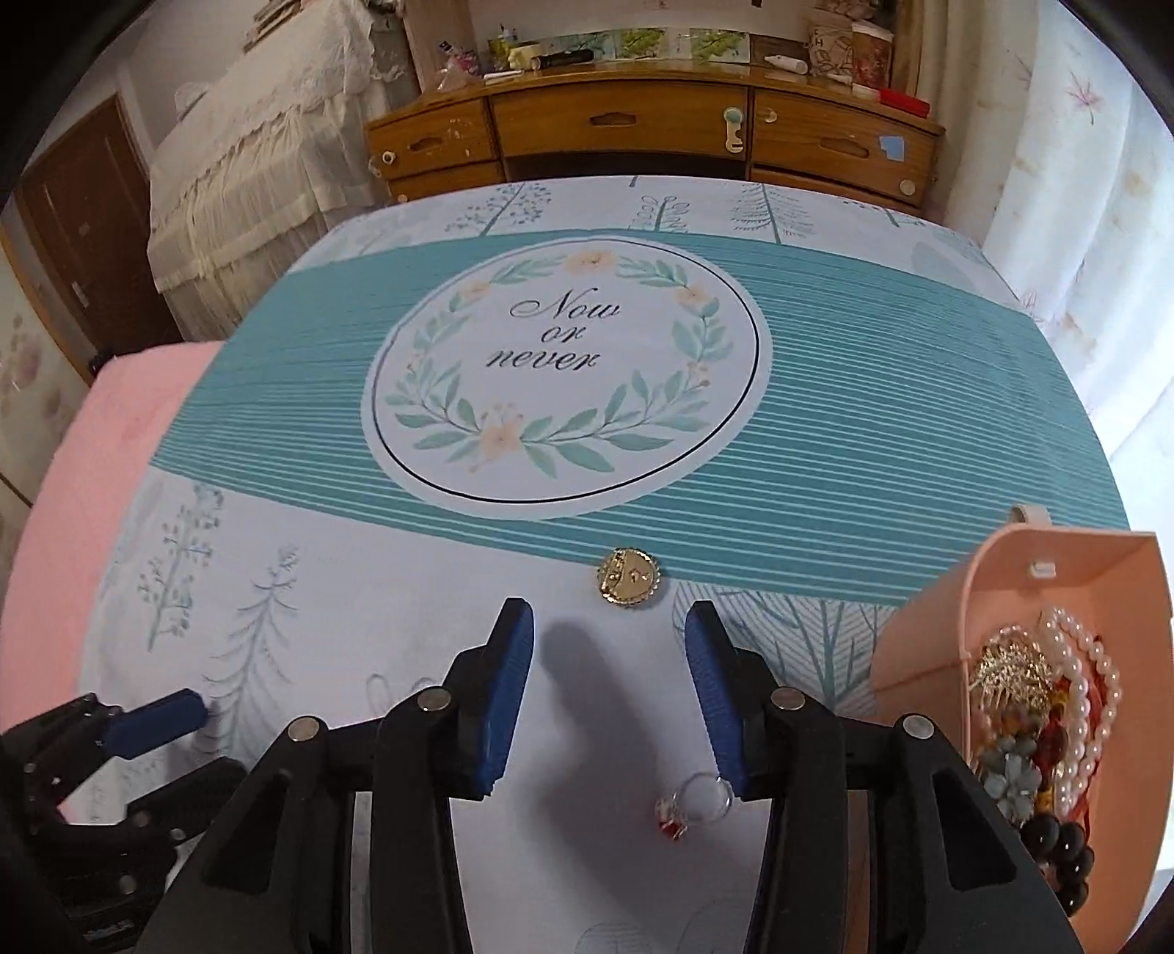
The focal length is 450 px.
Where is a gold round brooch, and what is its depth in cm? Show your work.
Pixel: (628, 578)
Endpoints: (602, 564), (655, 591)
Apparent size = √((655 - 602)² + (591 - 564)²) = 59 px
True size ≈ 1.9 cm
Depth = focal length · true size / apparent size = 450 · 1.9 / 59 = 14.5 cm
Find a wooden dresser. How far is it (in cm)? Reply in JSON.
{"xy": [624, 133], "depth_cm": 61.9}
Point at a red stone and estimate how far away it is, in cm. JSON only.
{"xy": [694, 802], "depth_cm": 10.5}
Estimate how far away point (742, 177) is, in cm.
64.1
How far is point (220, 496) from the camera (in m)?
0.185
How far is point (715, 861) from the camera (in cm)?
9.5
